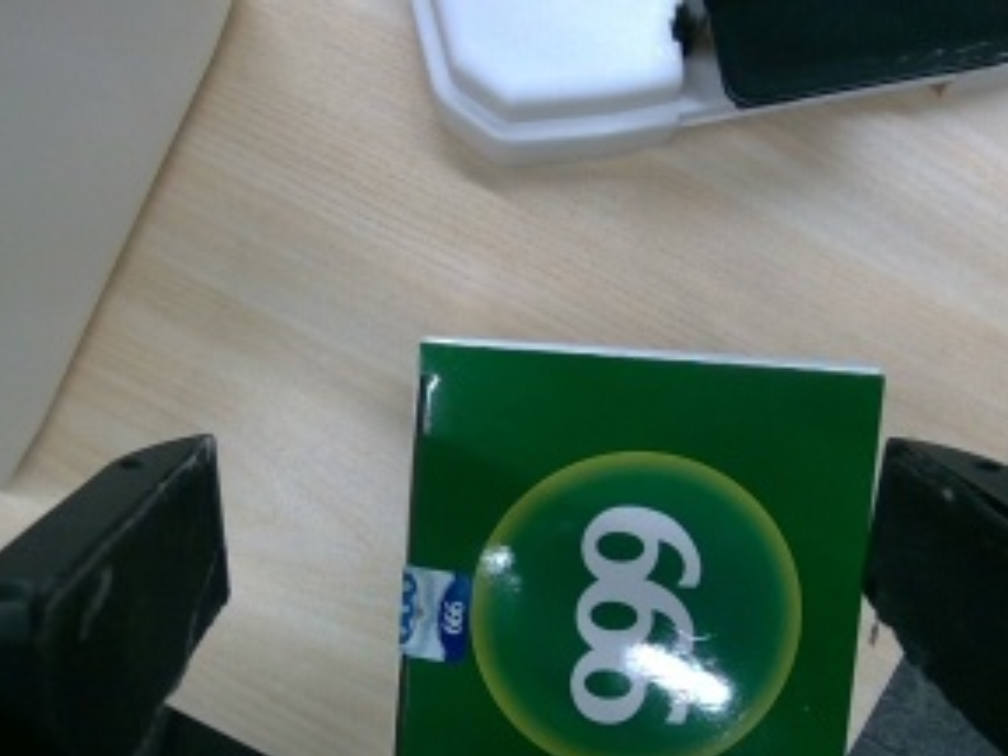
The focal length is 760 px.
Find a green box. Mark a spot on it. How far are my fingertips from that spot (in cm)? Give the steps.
Where the fingertips would meet: pixel (538, 464), depth ≈ 11.2 cm
Green box: pixel (642, 481), depth ≈ 12.3 cm
Ahead = object depth − fingertip depth = 12.3 − 11.2 = 1.1 cm
Right of the fingertips ≈ 1.8 cm
Down from the fingertips ≈ 0.3 cm
Distance = √(ahead² + right² + down²) = √(1.1² + 1.8² + 0.3²) = 2.1 cm
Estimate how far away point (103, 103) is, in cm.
16.3
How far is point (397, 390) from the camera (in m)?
0.202
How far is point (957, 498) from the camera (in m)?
0.079
